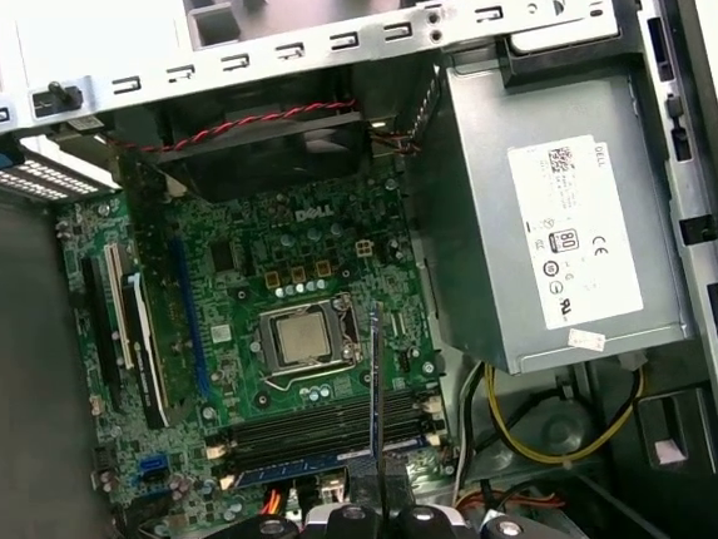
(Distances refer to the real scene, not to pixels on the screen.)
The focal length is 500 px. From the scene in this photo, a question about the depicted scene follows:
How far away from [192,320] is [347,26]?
0.709 ft

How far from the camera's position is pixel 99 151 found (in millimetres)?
268

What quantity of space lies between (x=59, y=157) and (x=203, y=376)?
0.16 meters

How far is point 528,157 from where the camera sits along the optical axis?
214 mm

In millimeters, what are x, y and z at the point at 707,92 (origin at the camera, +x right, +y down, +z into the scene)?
(138, -70, 201)

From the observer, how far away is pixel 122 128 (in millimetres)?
215

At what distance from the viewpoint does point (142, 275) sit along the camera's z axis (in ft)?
0.90

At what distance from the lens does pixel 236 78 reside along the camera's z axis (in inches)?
7.77

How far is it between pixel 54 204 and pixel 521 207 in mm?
314

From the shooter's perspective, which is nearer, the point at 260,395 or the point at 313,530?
the point at 313,530

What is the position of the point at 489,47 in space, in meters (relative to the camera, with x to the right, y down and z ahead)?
(0.055, -0.094, 0.213)

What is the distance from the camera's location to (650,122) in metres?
0.21

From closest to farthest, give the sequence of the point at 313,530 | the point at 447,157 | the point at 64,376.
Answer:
the point at 313,530 → the point at 447,157 → the point at 64,376

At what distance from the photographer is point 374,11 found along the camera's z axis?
1.229ft

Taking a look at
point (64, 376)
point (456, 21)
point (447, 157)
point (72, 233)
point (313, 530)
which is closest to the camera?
point (313, 530)

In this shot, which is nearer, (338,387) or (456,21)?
(456,21)

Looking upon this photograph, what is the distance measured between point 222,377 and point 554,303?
23.0cm

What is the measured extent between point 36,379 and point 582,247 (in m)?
0.31

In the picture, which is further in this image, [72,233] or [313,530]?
[72,233]

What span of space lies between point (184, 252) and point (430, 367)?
190 millimetres

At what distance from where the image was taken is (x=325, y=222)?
1.157 ft

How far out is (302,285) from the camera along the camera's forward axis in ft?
1.13

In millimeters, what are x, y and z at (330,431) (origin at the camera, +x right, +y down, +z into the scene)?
(-20, 112, 339)
